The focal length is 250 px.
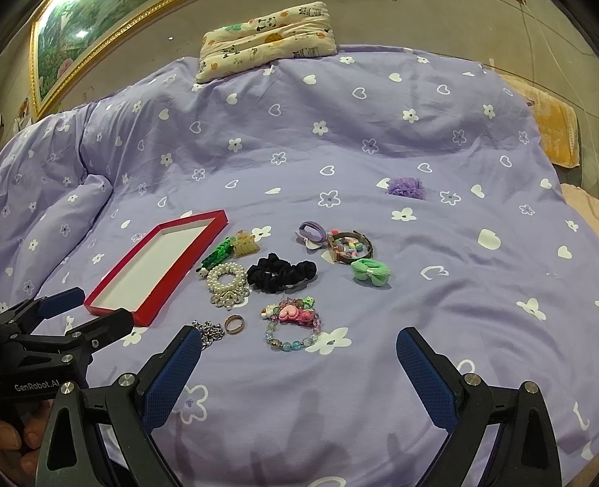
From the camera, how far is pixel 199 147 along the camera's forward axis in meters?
0.657

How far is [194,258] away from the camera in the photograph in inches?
15.27

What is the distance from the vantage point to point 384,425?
13.8 centimetres

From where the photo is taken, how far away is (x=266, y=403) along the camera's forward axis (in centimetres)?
16.8

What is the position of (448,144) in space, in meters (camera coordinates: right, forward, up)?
(0.379, 0.508, 0.259)

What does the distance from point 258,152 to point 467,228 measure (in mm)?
558

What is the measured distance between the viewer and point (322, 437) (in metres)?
0.140

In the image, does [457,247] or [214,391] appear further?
[457,247]

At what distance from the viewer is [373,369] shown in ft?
0.564

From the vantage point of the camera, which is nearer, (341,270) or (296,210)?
(341,270)

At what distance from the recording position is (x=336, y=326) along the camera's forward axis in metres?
0.232

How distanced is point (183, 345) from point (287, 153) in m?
0.623

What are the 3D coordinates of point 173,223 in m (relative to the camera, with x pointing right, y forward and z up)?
(-0.304, 0.534, 0.053)

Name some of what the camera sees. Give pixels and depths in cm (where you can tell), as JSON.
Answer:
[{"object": "black scrunchie", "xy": [280, 274], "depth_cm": 29.6}, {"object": "green bow", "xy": [370, 272], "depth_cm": 26.6}, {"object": "beaded charm bracelet", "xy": [293, 324]}, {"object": "empty red tray", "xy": [114, 275], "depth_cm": 40.3}, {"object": "purple flower hair tie", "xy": [406, 187]}, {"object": "pearl bracelet", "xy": [225, 278]}]

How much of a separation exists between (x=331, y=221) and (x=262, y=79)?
53.3 centimetres

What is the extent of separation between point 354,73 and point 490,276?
625mm

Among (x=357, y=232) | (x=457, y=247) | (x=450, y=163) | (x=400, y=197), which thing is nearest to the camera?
(x=457, y=247)

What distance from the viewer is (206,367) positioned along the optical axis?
0.208m
